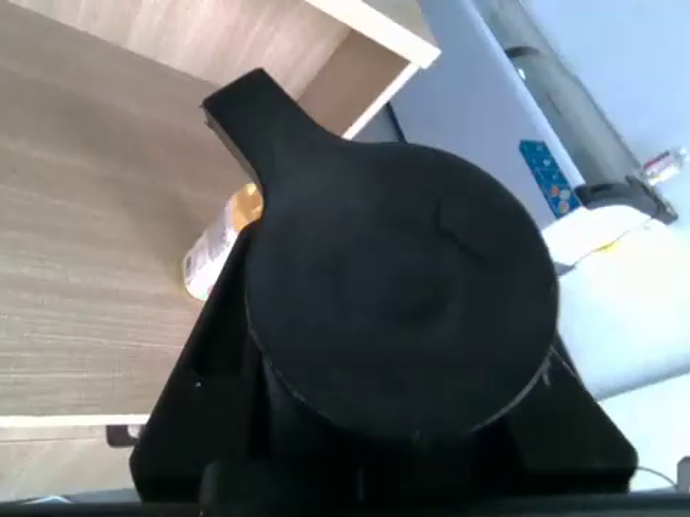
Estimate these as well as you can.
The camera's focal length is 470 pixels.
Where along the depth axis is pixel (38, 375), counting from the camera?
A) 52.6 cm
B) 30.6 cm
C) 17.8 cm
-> B)
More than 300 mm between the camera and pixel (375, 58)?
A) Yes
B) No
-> A)
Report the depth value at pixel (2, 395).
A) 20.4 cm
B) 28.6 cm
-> B)
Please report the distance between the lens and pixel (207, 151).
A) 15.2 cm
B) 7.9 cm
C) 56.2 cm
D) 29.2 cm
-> C)
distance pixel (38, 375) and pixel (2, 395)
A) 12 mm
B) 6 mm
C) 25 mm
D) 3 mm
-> C)
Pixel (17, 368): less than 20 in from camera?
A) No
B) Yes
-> B)
